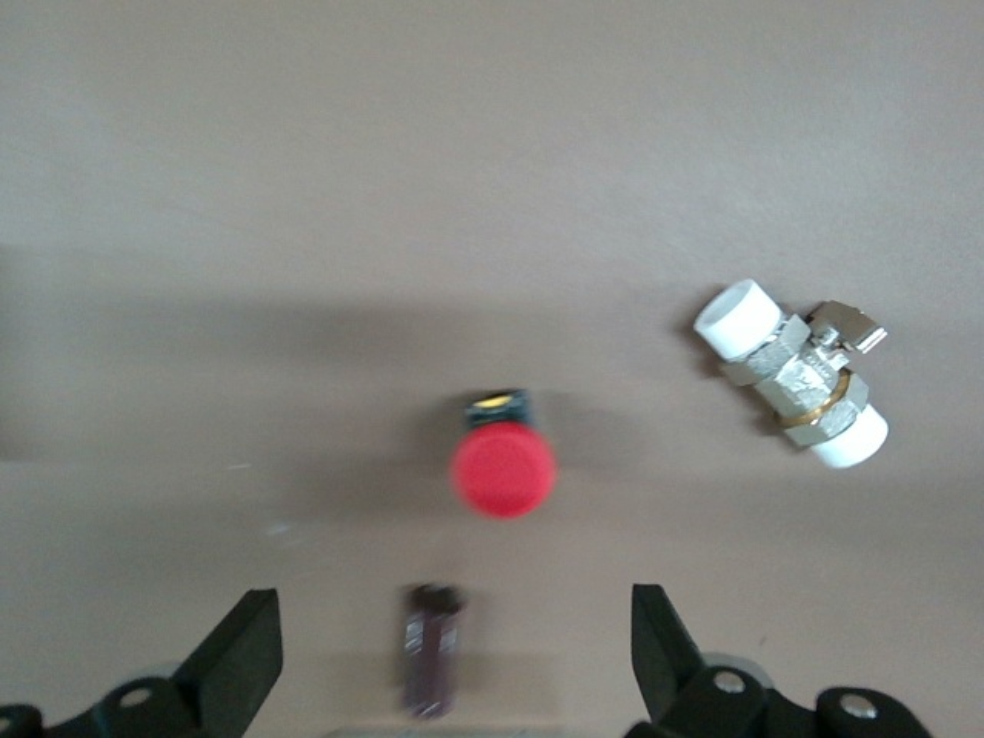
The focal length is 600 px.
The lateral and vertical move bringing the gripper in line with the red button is 0.5 in right and 0.9 in up.
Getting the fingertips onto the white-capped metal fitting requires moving 5.5 in right, 2.1 in up and 4.0 in forward.
